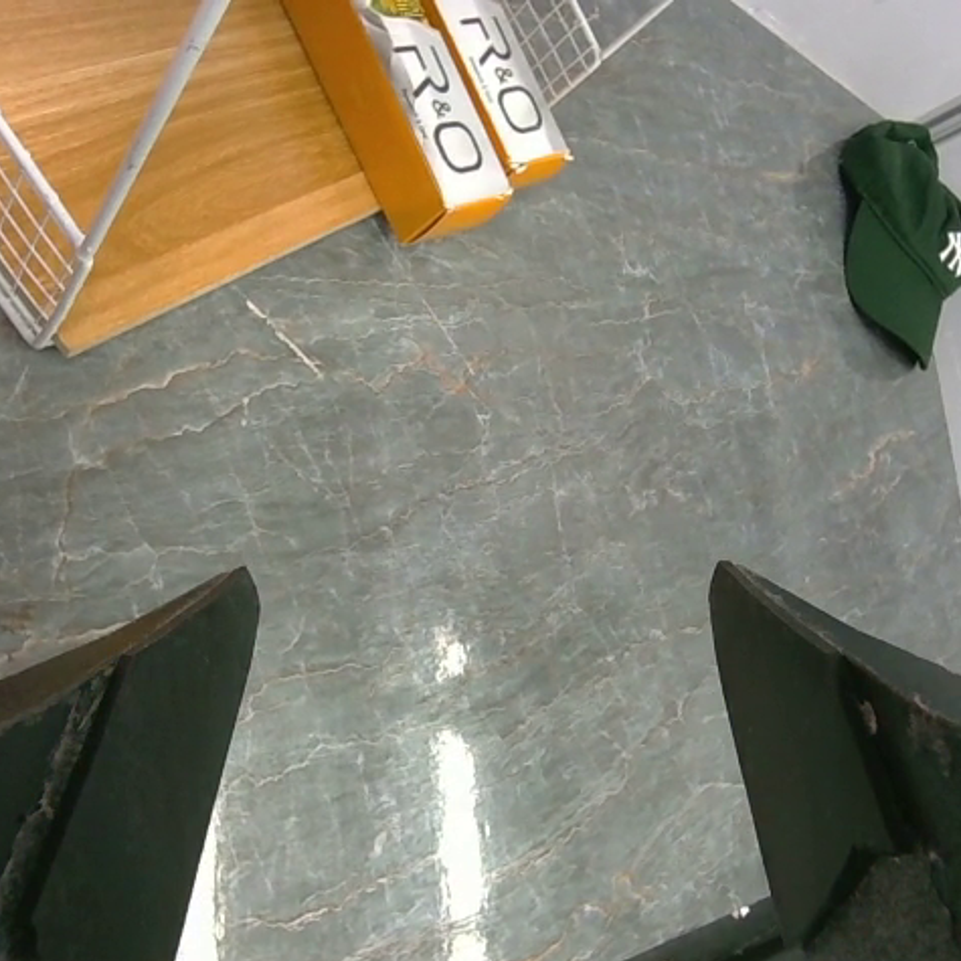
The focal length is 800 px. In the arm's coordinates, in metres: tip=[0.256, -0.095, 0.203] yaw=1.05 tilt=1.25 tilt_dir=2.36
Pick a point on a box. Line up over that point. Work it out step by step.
Box: pixel (387, 71)
Spot straight below the gripper: (172, 656)
Gap right in the image ≈ 0.047 m
Gap up in the image ≈ 0.250 m
Image right, in the arm's axes = (cos(yaw), sin(yaw)) = (cos(1.05), sin(1.05)) = (0.498, 0.867)
Image up, in the arm's axes = (-sin(yaw), cos(yaw)) = (-0.867, 0.498)
Move = gap right * image right + gap up * image up = 0.047 * (0.498, 0.867) + 0.250 * (-0.867, 0.498) = (-0.193, 0.165) m
New position = tip + move = (0.256, -0.095) + (-0.193, 0.165) = (0.063, 0.070) m
Length of the move = sqrt((-0.193)^2 + 0.165^2) = 0.254 m
Lined up already (within 0.02 m)? 0.254 >= 0.02, so no
